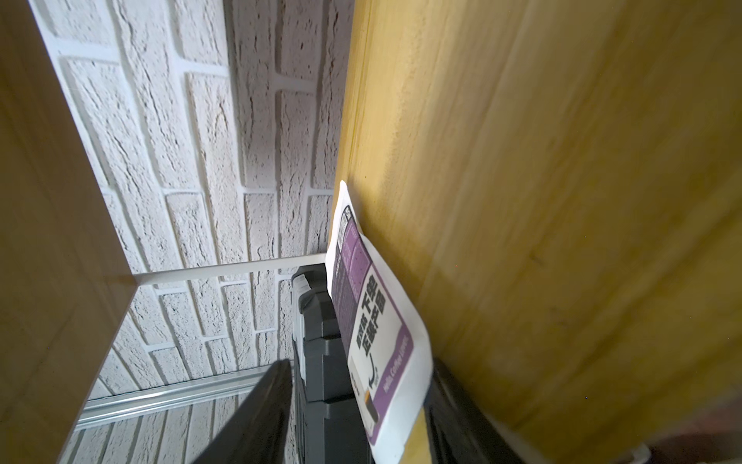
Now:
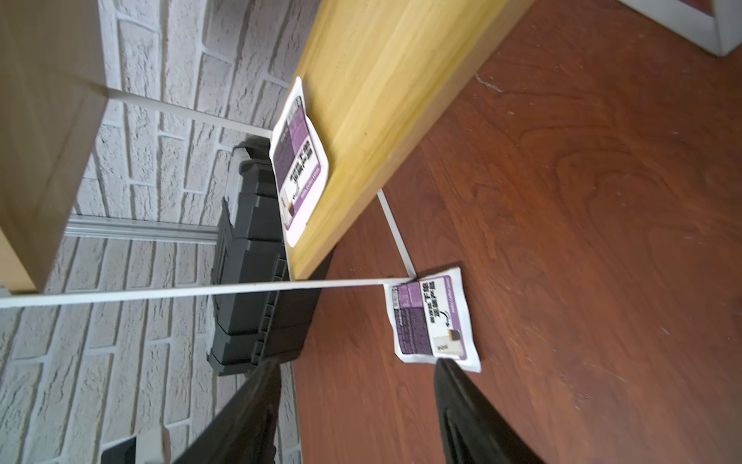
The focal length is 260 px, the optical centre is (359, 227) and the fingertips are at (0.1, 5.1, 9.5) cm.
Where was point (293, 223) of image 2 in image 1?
[379, 436]
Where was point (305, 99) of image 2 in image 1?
[356, 209]
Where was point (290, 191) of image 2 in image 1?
[362, 369]
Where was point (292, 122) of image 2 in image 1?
[344, 245]
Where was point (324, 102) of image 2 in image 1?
[388, 204]
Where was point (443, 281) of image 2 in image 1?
out of view
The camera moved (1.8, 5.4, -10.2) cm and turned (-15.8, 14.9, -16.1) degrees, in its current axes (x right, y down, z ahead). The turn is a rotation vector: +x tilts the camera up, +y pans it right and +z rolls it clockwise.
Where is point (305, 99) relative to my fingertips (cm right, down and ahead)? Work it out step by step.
In image 1: (356, 209)
Lens distortion: small, but non-square pixels can throw off triangulation
Depth ≈ 25.1 cm
Right of the camera ≈ -5.1 cm
Down from the camera ≈ -11.5 cm
Offset = (right, down, depth) − fingertips = (-5.1, -11.5, 25.1) − (0.1, 5.1, 9.5) = (-5.2, -16.6, 15.6) cm
Would closing now pinch that exact spot? no
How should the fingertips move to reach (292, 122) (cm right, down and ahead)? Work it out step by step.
In image 1: (344, 245)
Lens distortion: small, but non-square pixels can throw off triangulation
Depth ≈ 25.2 cm
Right of the camera ≈ -6.4 cm
Down from the camera ≈ -9.5 cm
Offset = (right, down, depth) − fingertips = (-6.4, -9.5, 25.2) − (0.1, 5.1, 9.5) = (-6.5, -14.6, 15.7) cm
Would closing now pinch that exact spot? no
